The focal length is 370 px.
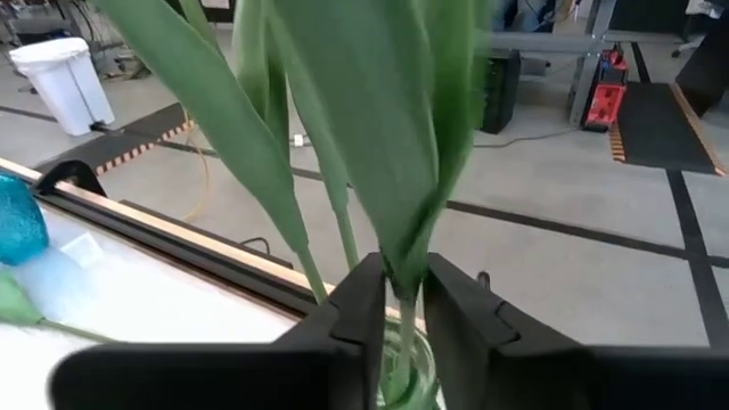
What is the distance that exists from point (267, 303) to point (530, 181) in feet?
6.241

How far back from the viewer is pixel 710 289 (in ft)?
4.390

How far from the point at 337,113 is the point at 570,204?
1980 mm

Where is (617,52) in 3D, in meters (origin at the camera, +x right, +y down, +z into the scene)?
(1.567, -0.976, 2.307)

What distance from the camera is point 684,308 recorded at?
1.281 m

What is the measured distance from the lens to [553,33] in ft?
7.561

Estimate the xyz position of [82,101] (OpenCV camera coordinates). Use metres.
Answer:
(-2.248, -0.831, 2.870)

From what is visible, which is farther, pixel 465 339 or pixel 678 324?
pixel 678 324

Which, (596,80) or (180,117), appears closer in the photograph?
(596,80)

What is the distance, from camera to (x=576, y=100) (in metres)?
2.454

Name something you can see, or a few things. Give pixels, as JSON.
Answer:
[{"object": "green vase", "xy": [416, 382]}, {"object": "tulip stem", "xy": [401, 319]}]

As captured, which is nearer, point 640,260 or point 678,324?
point 678,324

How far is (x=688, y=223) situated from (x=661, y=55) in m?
2.937

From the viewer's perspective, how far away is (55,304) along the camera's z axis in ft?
1.188

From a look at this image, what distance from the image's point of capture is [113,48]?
430.9cm

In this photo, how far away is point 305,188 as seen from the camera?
6.889 ft

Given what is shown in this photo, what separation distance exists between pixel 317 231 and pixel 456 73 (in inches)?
67.51

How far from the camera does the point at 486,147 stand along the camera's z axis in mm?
2312
